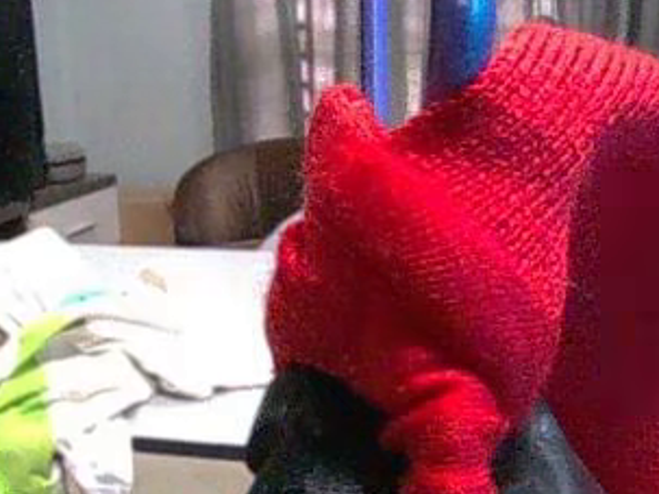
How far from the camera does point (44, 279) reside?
0.931 meters

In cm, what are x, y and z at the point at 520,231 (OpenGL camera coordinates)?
(1.5, 0.1, -6.8)

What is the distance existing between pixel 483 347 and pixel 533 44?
0.025 metres

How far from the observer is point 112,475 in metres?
0.737

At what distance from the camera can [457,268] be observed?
6.4cm

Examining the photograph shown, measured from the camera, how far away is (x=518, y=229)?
6.8cm

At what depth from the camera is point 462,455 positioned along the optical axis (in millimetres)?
62

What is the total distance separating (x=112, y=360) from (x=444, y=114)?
792 mm

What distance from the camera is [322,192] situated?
71mm

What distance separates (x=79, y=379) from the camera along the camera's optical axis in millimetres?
792

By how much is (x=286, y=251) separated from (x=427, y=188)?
1.5cm

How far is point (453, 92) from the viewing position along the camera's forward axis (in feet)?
0.234

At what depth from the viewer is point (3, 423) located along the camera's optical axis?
2.459 feet

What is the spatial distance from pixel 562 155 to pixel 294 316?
0.025m

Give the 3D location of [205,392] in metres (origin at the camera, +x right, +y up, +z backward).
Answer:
(-0.118, -0.141, -0.833)

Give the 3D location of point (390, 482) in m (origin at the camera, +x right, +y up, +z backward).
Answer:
(0.005, -0.018, -0.065)
